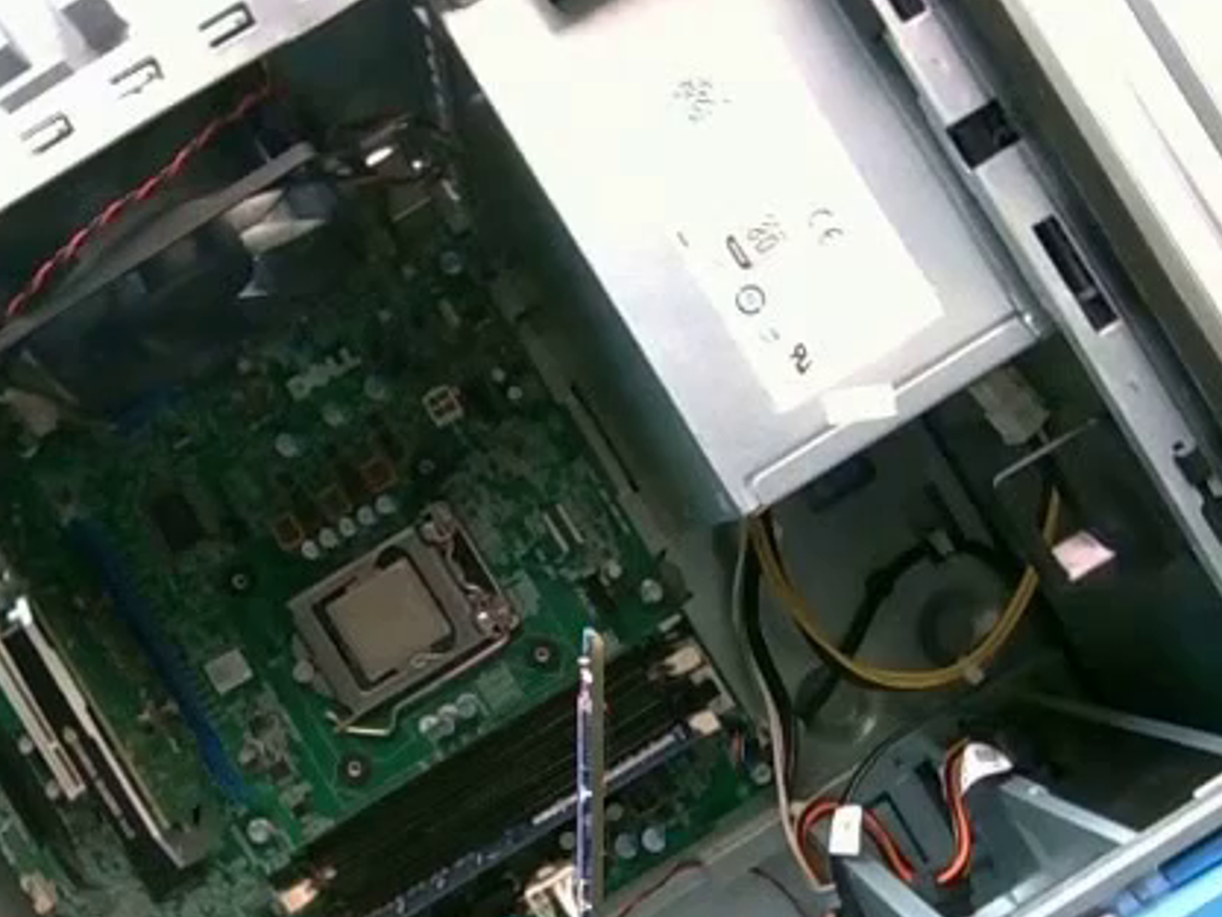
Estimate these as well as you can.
> Looking at the picture, what's the actual width of the processor socket? Measure in centimetres.
6.6 centimeters.
> please estimate depth for the motherboard
Measure in centimetres.
39.7 centimeters.
> What's the range from the camera to the processor socket? Measure in centimetres.
39.2 centimeters.
